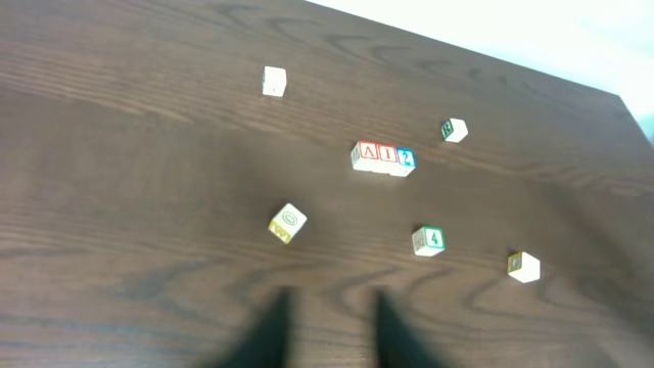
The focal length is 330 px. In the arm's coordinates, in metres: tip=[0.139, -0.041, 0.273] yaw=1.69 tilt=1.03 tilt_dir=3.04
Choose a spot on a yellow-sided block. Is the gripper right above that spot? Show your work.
Yellow-sided block: at (278, 230)
Spot straight below the gripper: (230, 357)
Error right in the image: about 0.033 m
Error up in the image: about 0.133 m
Image right, in the arm's axes = (cos(yaw), sin(yaw)) = (cos(1.69), sin(1.69)) = (-0.119, 0.993)
Image up, in the arm's axes = (-sin(yaw), cos(yaw)) = (-0.993, -0.119)
Move = error right * image right + error up * image up = 0.033 * (-0.119, 0.993) + 0.133 * (-0.993, -0.119) = (-0.136, 0.017) m
Goal = tip + move = (0.139, -0.041) + (-0.136, 0.017) = (0.003, -0.024) m
Length of the move = sqrt((-0.136)^2 + 0.017^2) = 0.137 m
Lined up (within 0.02 m)? 0.137 >= 0.02, so no
